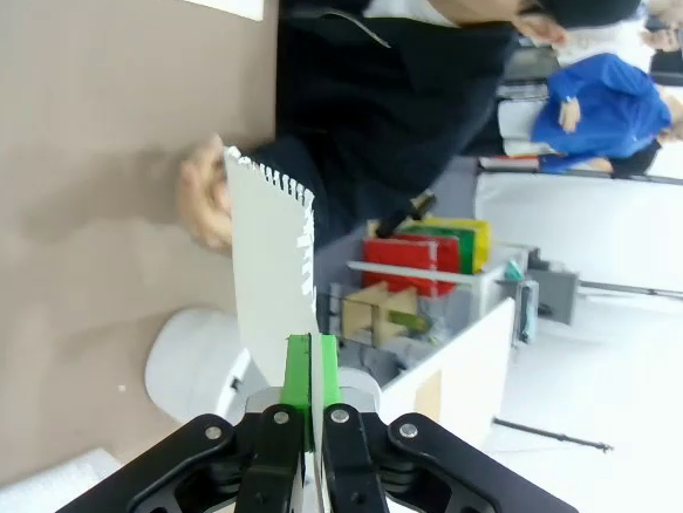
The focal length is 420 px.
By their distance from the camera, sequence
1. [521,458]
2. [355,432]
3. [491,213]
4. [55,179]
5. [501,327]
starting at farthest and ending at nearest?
1. [491,213]
2. [521,458]
3. [501,327]
4. [55,179]
5. [355,432]

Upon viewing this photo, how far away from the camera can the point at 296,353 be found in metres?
0.14

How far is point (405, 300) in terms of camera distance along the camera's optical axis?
206.6cm

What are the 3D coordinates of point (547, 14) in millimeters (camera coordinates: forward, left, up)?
(356, -212, 253)

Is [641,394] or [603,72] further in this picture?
[641,394]

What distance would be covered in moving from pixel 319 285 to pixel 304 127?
1518 mm

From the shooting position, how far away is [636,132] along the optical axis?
1344mm

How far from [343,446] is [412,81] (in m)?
0.50

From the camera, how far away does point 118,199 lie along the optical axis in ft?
1.26

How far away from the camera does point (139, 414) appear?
1.372ft

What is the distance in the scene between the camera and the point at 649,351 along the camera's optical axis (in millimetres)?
3051

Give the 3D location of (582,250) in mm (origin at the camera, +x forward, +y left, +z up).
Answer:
(3566, -2260, 69)

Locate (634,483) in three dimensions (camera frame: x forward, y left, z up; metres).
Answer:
(1.804, -1.701, -1.315)

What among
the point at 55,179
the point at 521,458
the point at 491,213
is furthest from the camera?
the point at 491,213

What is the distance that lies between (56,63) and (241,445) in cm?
39.0

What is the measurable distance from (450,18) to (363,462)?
0.54 metres

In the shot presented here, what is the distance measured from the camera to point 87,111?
0.34 metres

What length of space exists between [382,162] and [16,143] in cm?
41.8

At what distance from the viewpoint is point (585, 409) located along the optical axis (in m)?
2.63

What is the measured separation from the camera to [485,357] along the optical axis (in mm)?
1449

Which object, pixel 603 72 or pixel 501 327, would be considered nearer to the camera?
pixel 603 72

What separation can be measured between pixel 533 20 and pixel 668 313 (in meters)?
4.47

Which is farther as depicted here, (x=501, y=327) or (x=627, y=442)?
(x=627, y=442)
